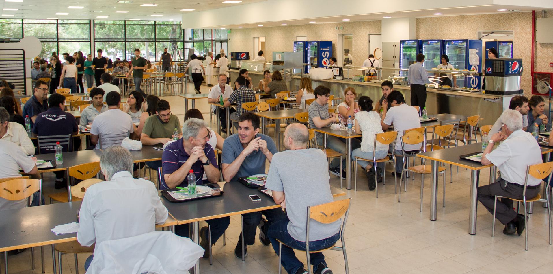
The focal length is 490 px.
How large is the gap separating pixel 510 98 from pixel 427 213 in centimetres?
459

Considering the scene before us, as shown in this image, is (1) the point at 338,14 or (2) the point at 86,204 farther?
(1) the point at 338,14

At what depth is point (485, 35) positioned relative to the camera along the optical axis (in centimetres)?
1102

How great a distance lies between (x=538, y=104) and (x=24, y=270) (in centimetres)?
561

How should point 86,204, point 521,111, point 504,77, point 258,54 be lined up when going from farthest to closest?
point 258,54, point 504,77, point 521,111, point 86,204

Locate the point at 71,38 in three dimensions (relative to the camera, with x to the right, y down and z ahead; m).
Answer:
(-8.91, -4.26, 21.42)

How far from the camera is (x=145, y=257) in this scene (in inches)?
99.7

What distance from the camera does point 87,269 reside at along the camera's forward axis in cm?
260

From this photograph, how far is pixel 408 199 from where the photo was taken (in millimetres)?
5312

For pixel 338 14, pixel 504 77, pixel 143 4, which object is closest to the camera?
pixel 504 77

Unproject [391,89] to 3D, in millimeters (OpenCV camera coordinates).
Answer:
(1662, -683, 7121)

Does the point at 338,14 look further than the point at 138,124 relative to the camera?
Yes

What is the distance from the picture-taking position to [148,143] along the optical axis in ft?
16.2

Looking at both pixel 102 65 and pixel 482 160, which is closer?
pixel 482 160

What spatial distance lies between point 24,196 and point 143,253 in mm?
1369

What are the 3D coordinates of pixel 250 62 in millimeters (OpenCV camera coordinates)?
(-796, -2291, 15117)

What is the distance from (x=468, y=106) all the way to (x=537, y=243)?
202 inches

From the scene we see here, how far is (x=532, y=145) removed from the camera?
4012 mm

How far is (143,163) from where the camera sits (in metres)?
6.05

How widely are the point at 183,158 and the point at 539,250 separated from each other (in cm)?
292

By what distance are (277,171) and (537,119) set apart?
14.0ft

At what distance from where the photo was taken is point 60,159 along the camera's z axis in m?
4.35

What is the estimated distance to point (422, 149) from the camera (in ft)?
19.1
